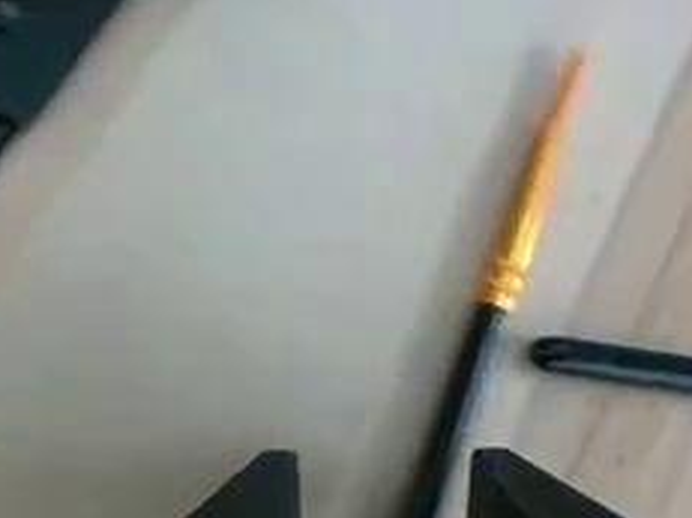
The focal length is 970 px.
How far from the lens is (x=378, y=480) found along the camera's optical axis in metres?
0.11

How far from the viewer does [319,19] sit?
119mm

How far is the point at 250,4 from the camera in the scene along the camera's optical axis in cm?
11.7

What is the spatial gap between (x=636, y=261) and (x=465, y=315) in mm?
25

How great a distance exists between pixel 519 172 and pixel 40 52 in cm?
5.9

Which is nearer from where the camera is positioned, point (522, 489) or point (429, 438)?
point (522, 489)

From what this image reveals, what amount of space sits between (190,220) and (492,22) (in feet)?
0.15

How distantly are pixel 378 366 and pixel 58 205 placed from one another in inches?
1.59

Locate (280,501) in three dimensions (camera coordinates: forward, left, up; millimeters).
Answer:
(90, 6, -23)

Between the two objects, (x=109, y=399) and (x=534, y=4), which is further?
(x=534, y=4)

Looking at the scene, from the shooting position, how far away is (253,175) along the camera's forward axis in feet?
0.37

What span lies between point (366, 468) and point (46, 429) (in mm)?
36

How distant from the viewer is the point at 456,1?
125mm

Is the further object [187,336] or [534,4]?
[534,4]

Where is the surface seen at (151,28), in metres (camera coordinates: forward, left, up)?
(0.113, 0.022, 0.026)

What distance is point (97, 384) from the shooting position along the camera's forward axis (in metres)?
0.10

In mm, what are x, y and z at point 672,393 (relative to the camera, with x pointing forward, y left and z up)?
(126, -42, -17)

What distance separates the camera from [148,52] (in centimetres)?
11.2

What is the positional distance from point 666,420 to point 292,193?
0.183 feet

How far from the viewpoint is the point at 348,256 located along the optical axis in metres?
0.12

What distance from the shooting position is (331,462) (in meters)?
0.11
